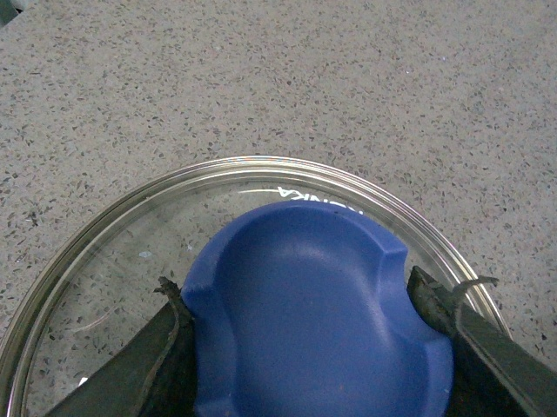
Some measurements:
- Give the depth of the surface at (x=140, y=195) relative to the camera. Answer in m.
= 0.139
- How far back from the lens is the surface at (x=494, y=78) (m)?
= 0.222
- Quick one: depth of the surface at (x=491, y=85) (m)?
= 0.218
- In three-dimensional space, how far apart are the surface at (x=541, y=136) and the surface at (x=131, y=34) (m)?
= 0.249
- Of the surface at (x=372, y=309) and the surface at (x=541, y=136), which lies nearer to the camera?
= surface at (x=372, y=309)
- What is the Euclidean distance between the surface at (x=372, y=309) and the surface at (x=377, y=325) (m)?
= 0.004
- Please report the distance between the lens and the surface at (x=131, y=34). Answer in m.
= 0.206
